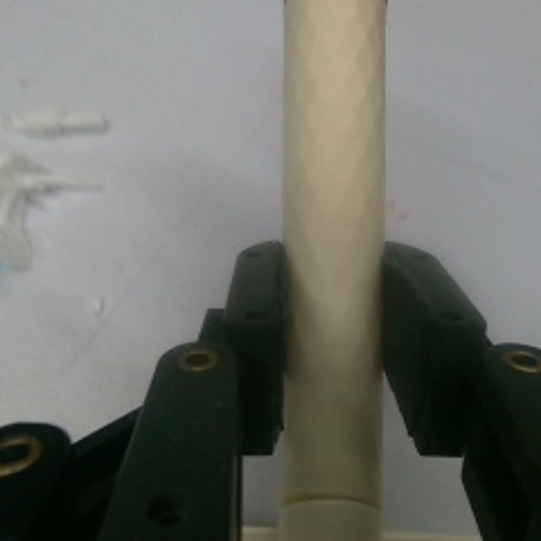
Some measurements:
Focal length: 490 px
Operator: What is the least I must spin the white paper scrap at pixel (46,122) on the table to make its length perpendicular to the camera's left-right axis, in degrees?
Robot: 86
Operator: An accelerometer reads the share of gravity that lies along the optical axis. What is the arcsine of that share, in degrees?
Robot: 61
